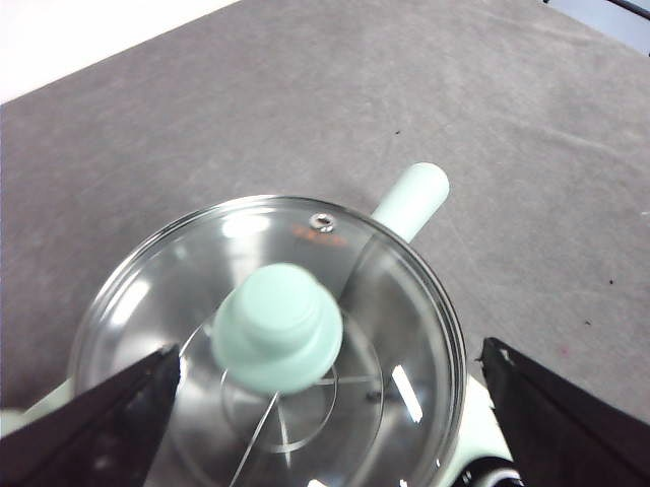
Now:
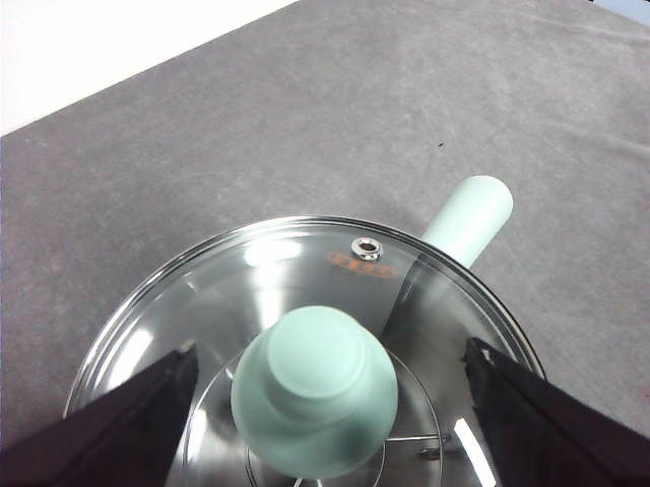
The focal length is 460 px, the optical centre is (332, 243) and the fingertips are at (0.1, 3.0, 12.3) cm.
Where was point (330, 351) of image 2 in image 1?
[290, 296]
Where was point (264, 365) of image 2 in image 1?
[240, 307]
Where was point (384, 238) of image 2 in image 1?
[337, 214]
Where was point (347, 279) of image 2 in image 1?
[308, 248]
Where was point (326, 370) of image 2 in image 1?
[287, 310]
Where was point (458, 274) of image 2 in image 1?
[397, 245]
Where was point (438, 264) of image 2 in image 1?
[382, 237]
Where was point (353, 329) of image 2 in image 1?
[309, 281]
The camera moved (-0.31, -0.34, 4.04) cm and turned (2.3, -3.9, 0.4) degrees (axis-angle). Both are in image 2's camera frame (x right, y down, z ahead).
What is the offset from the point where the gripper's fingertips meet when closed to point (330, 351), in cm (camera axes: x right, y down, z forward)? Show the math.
Match in image 1: (290, 296)
Lens distortion: small
Corrected for the turn = (290, 296) rotated by (-2.3, 3.9, -0.4) degrees = (322, 315)
Parallax in y = 315 - 351 = -36 px
Pixels from centre = 315 - 243 = 72 px
Depth = (focal length × move down - pixels from centre × move ahead) / parallax = (460 × (-0.34) - 72 × 4.04) / (-36) = (-156.4 - 290.88) / (-36) = -447.28 / (-36) = 12.4 cm
Right of the camera = (x - centre x) × depth / focal length = (330 - 332) × 12.4 / 460 = -0.1 cm
Down from the camera = (y - centre y) × depth / focal length = (351 - 243) × 12.4 / 460 = 2.9 cm
Offset = (right, down, depth) - fingertips = (-0.1, 2.9, 12.4) - (0.1, 3.0, 12.3) = (-0.2, -0.1, 0.1) cm
Between the fingers? yes
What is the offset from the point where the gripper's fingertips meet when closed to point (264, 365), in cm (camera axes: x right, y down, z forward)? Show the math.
Match in image 1: (240, 307)
Lens distortion: small
Corrected for the turn = (240, 307) rotated by (-2.3, 3.9, -0.4) degrees = (272, 326)
Parallax in y = 326 - 365 = -39 px
Pixels from centre = 326 - 243 = 83 px
Depth = (focal length × move down - pixels from centre × move ahead) / parallax = (460 × (-0.34) - 83 × 4.04) / (-39) = (-156.4 - 335.32) / (-39) = -491.72 / (-39) = 12.6 cm
Right of the camera = (x - centre x) × depth / focal length = (264 - 332) × 12.6 / 460 = -1.9 cm
Down from the camera = (y - centre y) × depth / focal length = (365 - 243) × 12.6 / 460 = 3.3 cm
Offset = (right, down, depth) - fingertips = (-1.9, 3.3, 12.6) - (0.1, 3.0, 12.3) = (-2.0, 0.3, 0.3) cm
Between the fingers? yes
